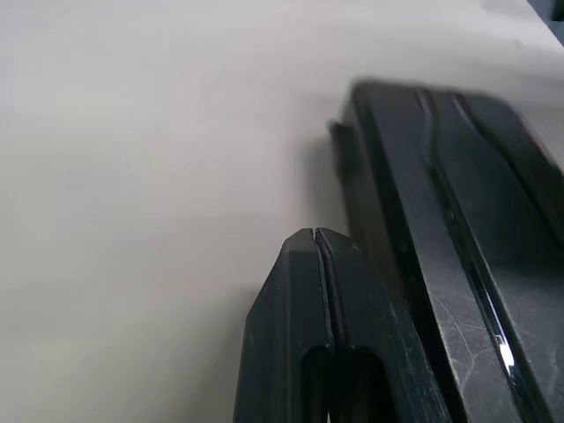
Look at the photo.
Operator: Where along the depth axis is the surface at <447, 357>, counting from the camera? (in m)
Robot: 0.074 m
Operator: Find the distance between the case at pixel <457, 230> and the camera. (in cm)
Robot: 9.9 cm
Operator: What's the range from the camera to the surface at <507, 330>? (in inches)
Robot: 3.2 in
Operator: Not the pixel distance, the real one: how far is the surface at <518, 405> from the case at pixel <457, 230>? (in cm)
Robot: 4.5 cm
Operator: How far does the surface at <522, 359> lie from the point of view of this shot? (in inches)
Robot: 3.0 in
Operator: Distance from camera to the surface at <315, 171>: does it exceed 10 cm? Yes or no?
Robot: Yes
